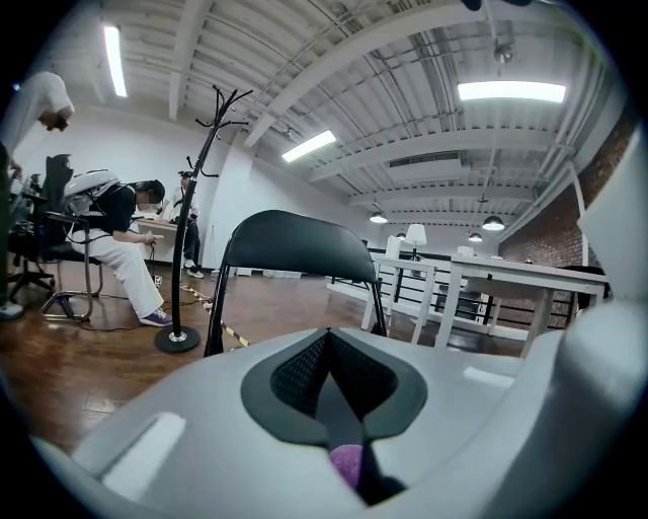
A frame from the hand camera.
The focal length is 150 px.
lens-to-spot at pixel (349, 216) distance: 5.06 meters.
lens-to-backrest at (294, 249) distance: 0.40 meters.
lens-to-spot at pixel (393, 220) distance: 5.08 meters.
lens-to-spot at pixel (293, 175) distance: 3.53 meters.
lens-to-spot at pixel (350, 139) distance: 2.51 meters.
